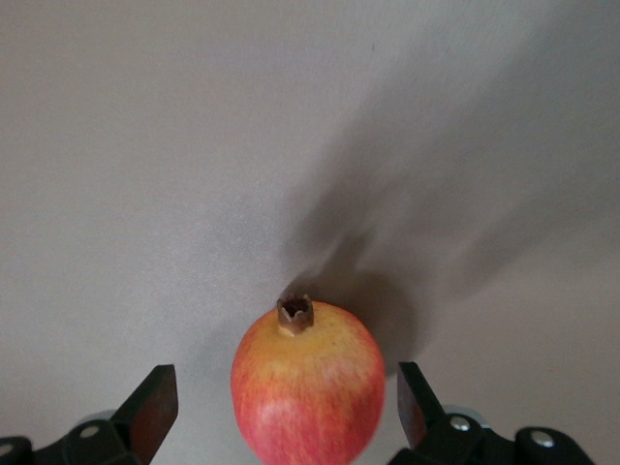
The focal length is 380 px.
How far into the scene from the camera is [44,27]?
18.9 centimetres

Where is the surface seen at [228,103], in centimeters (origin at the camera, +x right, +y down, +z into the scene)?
(-4.2, -6.5, 18.4)

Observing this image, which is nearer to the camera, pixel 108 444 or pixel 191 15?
pixel 108 444

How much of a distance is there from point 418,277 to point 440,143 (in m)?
0.067

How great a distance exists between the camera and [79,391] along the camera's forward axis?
0.887ft

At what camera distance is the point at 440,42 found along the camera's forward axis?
159mm

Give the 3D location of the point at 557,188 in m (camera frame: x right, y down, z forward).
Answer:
(0.110, -0.021, 0.167)

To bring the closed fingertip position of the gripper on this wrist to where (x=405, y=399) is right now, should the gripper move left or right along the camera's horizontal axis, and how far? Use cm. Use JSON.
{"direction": "right", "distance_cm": 4.4}

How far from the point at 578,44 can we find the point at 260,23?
0.440 feet

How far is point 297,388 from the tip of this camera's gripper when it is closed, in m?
0.015

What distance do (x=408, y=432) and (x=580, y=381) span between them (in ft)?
0.397

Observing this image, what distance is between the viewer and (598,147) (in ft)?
0.522

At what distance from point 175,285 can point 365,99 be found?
0.150 metres

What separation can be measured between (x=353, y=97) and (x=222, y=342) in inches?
6.32

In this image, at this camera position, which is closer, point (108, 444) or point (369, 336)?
point (108, 444)

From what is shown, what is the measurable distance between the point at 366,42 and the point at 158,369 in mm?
160

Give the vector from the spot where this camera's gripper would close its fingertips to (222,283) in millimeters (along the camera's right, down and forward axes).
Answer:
(-41, -31, 53)

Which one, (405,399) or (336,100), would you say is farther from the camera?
(336,100)

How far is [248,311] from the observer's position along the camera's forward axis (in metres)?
0.219

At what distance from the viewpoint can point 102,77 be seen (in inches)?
7.56

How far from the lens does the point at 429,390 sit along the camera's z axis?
12.4cm

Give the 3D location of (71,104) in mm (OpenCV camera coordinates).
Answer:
(-130, -70, 200)

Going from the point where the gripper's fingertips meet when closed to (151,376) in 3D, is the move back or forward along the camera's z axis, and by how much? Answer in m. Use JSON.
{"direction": "back", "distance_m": 0.028}

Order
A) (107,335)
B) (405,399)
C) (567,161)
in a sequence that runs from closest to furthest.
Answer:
(405,399), (567,161), (107,335)

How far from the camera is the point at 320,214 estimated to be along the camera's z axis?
193 millimetres

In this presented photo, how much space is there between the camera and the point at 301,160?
0.611 feet

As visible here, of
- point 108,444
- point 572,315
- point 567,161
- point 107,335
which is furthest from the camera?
point 107,335
